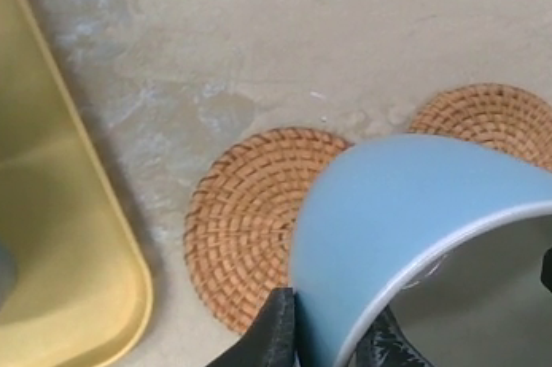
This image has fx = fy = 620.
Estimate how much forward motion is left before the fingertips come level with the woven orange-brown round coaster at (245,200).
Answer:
About 0.12 m
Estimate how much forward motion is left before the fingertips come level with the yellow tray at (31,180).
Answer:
About 0.12 m
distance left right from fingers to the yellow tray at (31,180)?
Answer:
0.15 m left
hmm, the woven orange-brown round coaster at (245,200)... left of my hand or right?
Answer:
Left
